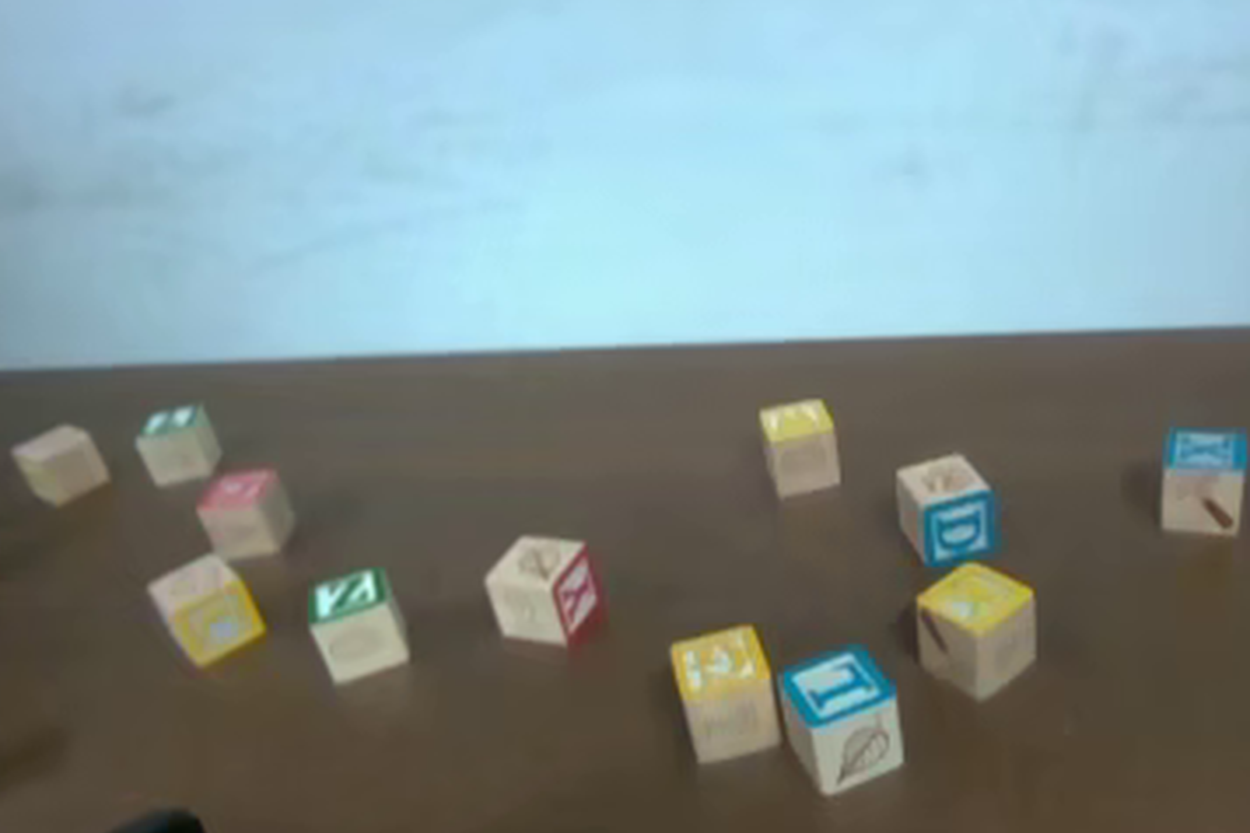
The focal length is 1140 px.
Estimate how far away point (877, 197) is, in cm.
62.0
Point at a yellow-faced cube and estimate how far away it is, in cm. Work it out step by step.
Pixel: (204, 603)
Opposite edges: (185, 565), (229, 653)
Size in the image = sqrt((229 - 185)^2 + (653 - 565)^2) = 98 px
Physical size: about 4.1 cm
Distance = focal length * physical size / size in the image = 1140 * 4.1 / 98 = 47.7 cm
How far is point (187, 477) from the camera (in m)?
0.627
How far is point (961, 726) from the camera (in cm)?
38.7
